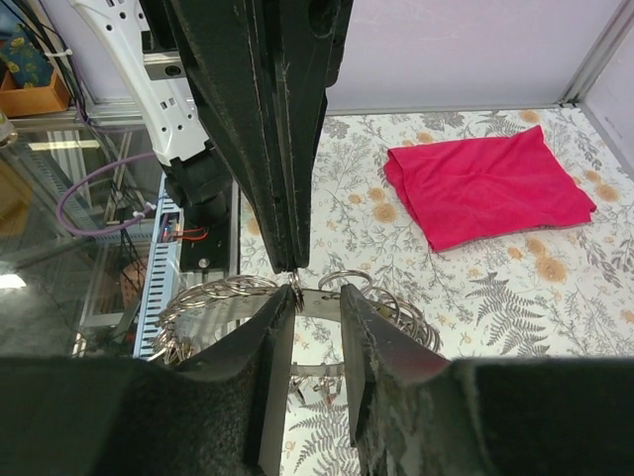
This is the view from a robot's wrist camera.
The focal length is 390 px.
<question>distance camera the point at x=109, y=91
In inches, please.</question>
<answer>29.0 inches</answer>
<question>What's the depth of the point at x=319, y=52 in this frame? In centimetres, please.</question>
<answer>10.7 centimetres</answer>
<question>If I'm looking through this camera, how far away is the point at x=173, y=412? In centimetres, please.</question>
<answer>4.2 centimetres</answer>
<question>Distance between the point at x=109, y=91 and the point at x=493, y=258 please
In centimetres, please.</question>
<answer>75.5 centimetres</answer>
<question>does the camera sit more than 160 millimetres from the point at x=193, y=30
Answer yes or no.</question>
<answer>no</answer>
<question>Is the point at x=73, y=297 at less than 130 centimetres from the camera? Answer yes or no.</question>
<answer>yes</answer>
